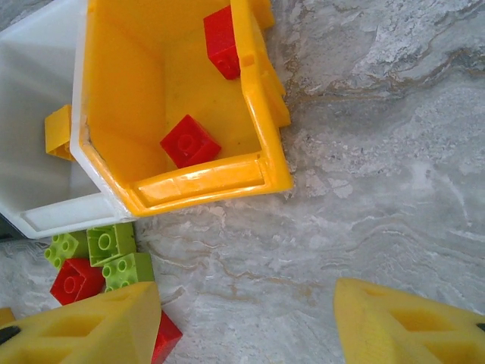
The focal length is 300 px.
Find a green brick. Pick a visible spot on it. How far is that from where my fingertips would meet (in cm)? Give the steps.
Where the fingertips would meet: pixel (246, 294), depth ≈ 9.3 cm
Green brick: pixel (132, 268), depth ≈ 22.3 cm
Ahead = object depth − fingertip depth = 22.3 − 9.3 = 13.0 cm
Right of the fingertips ≈ -8.5 cm
Down from the fingertips ≈ 3.0 cm
Straight-line distance = √(ahead² + right² + down²) = √(13.0² + (-8.5)² + 3.0²) = 15.8 cm
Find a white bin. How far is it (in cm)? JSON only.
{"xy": [49, 197], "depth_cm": 27.5}
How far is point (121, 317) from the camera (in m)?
0.07
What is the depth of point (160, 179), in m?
0.20
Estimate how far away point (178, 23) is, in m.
0.26
